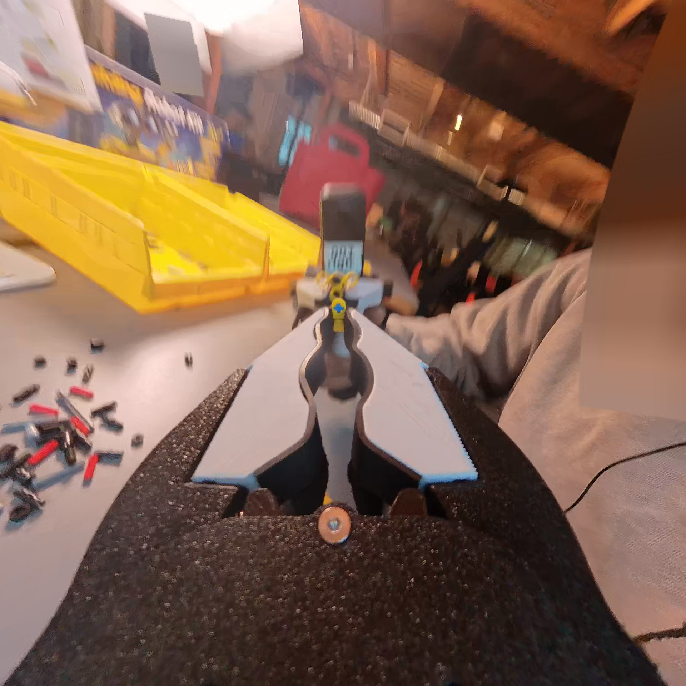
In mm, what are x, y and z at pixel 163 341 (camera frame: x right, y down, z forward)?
(-196, -1, 313)

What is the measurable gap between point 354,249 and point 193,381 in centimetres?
20.8

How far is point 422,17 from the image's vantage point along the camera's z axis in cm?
299.0

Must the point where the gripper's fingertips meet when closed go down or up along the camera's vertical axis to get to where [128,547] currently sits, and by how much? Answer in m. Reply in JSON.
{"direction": "down", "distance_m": 0.052}

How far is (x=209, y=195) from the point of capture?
2.167 feet

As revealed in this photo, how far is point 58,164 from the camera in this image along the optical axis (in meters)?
0.409

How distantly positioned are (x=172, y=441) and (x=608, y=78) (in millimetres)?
4723

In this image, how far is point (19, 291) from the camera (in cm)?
28.2

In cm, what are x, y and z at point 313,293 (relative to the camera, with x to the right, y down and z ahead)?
(-1.8, -3.1, 17.7)

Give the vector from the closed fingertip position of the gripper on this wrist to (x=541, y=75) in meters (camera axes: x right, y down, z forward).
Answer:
(2.088, -2.808, 2.881)

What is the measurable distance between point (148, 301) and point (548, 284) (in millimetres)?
477

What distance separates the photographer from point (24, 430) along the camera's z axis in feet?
0.603

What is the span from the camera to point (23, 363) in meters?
0.222

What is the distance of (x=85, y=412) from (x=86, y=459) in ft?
0.139

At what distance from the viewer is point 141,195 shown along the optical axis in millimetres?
518

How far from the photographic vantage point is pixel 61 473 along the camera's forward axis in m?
0.171

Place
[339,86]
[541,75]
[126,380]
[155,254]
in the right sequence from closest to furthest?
[126,380] → [155,254] → [541,75] → [339,86]

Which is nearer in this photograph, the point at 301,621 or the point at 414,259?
the point at 301,621

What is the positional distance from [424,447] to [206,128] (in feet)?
2.472

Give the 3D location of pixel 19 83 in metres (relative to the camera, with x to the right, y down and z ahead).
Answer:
(-0.278, -0.223, 0.247)

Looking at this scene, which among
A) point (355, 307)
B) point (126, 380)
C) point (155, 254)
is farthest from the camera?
point (155, 254)

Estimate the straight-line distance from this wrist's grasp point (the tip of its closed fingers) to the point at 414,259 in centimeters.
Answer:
361.8

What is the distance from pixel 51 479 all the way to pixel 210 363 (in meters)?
0.160

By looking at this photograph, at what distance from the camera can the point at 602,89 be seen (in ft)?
9.766

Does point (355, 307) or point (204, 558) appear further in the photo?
point (355, 307)

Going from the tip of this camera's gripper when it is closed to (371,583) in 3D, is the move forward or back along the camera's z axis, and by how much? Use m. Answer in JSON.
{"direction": "back", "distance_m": 0.108}

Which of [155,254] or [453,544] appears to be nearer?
[453,544]
